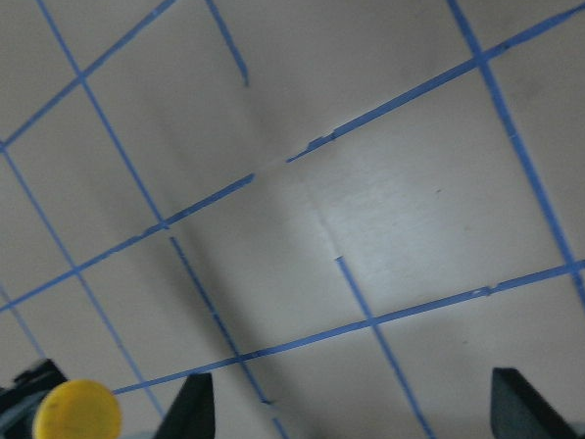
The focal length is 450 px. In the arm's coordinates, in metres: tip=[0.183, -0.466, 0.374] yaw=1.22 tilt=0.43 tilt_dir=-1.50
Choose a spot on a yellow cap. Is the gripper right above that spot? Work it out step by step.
Yellow cap: pixel (79, 414)
Where the gripper would land: (459, 184)
Gap right in the picture ≈ -0.166 m
Gap up in the picture ≈ -0.074 m
Picture right, in the arm's axes = (cos(yaw), sin(yaw)) = (cos(1.22), sin(1.22)) = (0.344, 0.939)
Picture up, in the arm's axes = (-sin(yaw), cos(yaw)) = (-0.939, 0.344)
Move = gap right × picture right + gap up × picture up = -0.166 × (0.344, 0.939) + (-0.074) × (-0.939, 0.344) = (0.012, -0.181) m
Target = tip + move = (0.183, -0.466) + (0.012, -0.181) = (0.195, -0.647) m
Distance to move = √(0.012² + (-0.181)²) = 0.181 m
Lined up (within 0.02 m)? 0.181 ≥ 0.02, so no
